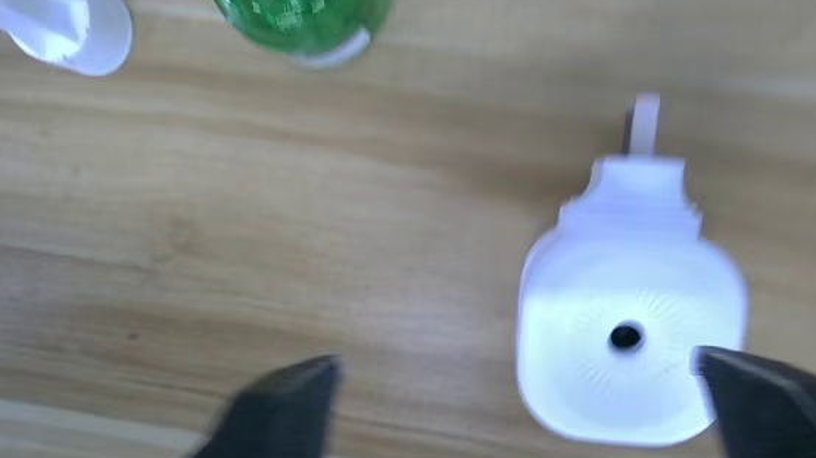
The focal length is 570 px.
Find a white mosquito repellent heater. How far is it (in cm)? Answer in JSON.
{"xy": [626, 289], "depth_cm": 13.2}
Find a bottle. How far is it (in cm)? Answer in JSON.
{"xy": [315, 9], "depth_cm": 13.5}
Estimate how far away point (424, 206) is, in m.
0.177
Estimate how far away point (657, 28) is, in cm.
15.8
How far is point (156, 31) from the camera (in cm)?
17.2
